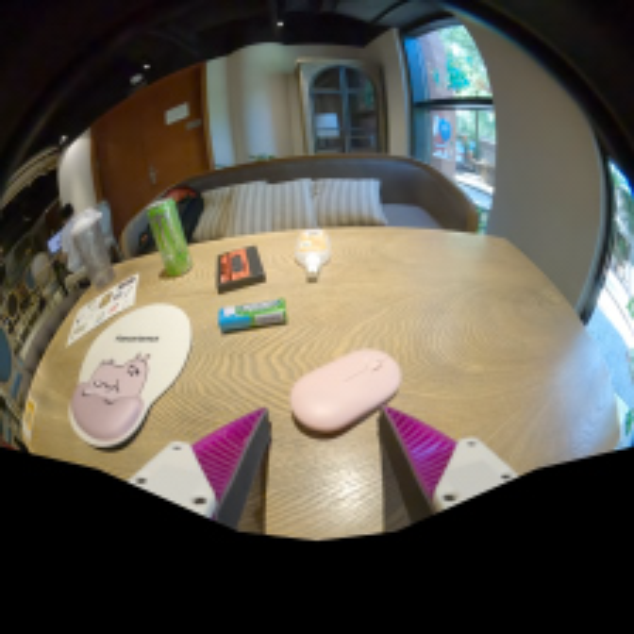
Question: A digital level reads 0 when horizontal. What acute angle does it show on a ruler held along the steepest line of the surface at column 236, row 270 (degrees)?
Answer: 1

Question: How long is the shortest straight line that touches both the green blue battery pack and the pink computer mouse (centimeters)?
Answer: 9.1

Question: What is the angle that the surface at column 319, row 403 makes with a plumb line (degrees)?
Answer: 85

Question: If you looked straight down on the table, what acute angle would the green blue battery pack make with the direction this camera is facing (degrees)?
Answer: 86

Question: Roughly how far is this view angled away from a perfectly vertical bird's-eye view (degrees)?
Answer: 49

